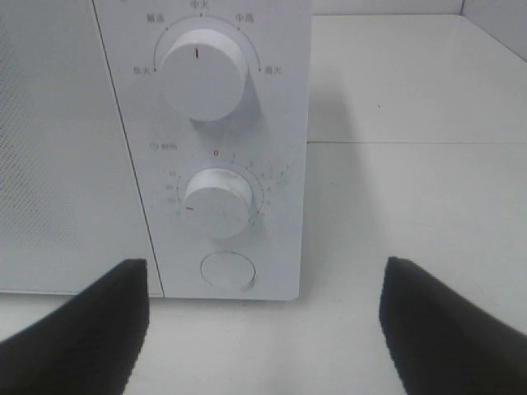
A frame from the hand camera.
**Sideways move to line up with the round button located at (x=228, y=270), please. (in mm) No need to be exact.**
left by 20 millimetres

